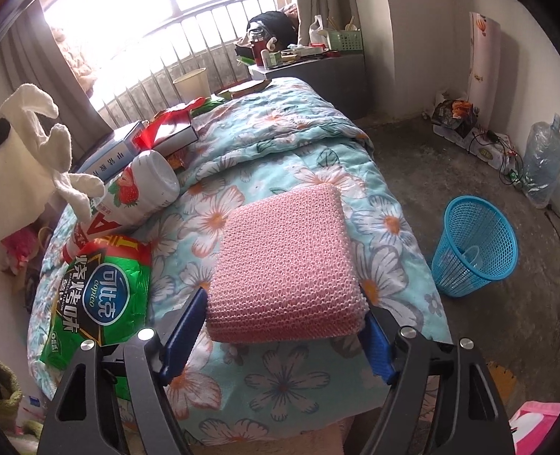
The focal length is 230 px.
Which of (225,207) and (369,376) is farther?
(225,207)

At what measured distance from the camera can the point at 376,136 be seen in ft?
3.330

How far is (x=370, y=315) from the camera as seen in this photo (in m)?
0.084

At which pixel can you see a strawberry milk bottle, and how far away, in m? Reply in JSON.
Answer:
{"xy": [143, 191], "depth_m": 0.181}

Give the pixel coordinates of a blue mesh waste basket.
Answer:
[475, 246]

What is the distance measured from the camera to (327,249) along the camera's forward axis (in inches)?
4.12

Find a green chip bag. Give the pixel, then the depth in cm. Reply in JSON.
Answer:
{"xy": [103, 301], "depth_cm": 14.1}

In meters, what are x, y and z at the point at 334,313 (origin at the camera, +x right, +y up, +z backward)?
(0.022, -0.034, -0.084)

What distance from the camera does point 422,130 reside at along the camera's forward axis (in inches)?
38.74

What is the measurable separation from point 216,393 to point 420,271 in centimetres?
15.6

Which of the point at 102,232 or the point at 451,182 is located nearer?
the point at 102,232

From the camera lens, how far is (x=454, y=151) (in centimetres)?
83.7

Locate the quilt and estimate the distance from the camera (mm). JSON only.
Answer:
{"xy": [285, 385], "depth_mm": 105}

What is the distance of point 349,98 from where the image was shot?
1.044 meters

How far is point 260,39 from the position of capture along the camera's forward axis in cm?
86.2

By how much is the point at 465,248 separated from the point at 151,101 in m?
2.632

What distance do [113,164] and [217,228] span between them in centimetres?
17.0

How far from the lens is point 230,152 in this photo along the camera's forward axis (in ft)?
0.768

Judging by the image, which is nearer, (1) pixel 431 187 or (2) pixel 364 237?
(2) pixel 364 237

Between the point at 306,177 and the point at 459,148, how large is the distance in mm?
1194

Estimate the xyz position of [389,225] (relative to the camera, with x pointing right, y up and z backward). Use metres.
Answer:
(0.081, 0.001, -0.152)
